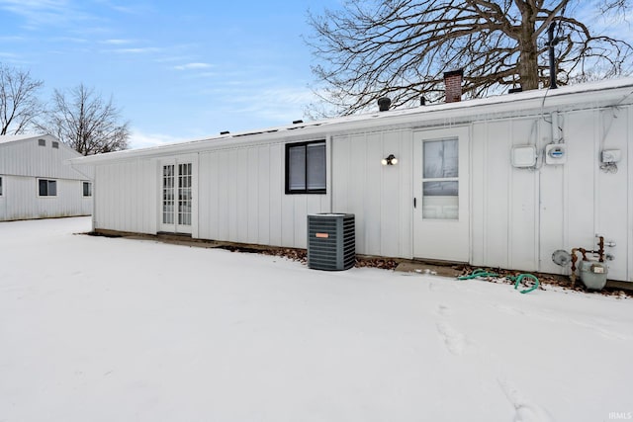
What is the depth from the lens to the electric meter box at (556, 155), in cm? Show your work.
Opposite edges: (555, 143), (555, 165)
True span across the view ≈ 27.8 cm
Apparent span = 165 − 143 = 22 px
Focal length ≈ 300 px
Depth = focal length × true span / apparent span = 300 × 27.8 / 22 = 379.1 cm
